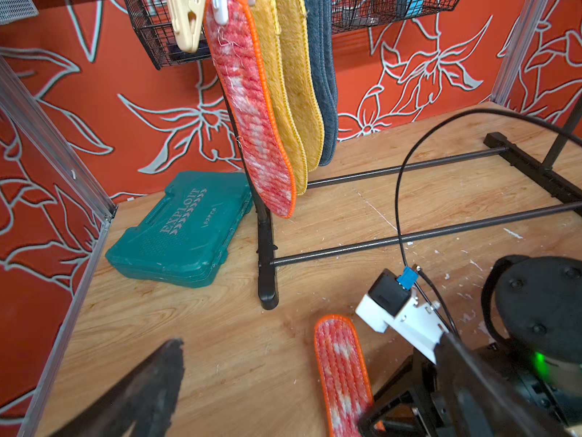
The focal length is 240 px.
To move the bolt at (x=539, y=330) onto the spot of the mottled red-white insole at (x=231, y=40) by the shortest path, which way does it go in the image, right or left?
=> left
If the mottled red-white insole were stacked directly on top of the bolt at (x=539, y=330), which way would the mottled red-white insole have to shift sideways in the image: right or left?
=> right
